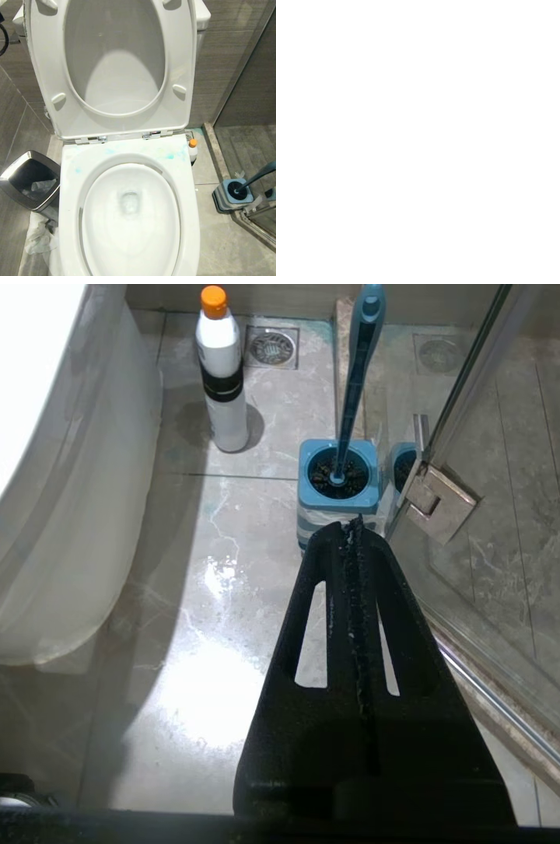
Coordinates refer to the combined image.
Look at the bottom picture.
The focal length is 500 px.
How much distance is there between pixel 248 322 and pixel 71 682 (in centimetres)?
71.9

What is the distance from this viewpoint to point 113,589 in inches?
28.87

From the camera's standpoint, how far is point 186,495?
31.86 inches

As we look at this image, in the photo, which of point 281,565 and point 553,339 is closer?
point 553,339

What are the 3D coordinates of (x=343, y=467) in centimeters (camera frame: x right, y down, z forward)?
(8.0, -12.3, 62.9)

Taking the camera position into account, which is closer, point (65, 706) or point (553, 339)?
point (553, 339)

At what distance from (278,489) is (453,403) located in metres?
0.469

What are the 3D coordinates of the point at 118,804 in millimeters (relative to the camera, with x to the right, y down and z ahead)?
(-204, 302, 629)

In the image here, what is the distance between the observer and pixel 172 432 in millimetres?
856

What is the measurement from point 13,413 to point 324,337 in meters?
0.723

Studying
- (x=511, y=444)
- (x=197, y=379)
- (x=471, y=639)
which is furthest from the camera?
(x=197, y=379)

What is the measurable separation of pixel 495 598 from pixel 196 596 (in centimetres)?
41.8

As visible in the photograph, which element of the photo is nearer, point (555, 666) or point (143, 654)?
point (555, 666)

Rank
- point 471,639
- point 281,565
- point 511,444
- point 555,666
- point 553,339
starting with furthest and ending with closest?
point 281,565 > point 471,639 > point 555,666 > point 511,444 > point 553,339

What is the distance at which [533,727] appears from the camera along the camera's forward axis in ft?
2.042

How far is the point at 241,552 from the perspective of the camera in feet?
2.541

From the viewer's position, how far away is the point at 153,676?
2.292 feet

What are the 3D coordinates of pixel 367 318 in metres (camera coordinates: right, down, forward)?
(0.070, -0.198, 0.397)

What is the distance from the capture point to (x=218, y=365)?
0.676 metres

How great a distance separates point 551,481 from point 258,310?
30.21 inches

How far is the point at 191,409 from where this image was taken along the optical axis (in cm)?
87.5

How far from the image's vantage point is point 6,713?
0.674m

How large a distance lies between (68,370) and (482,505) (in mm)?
370
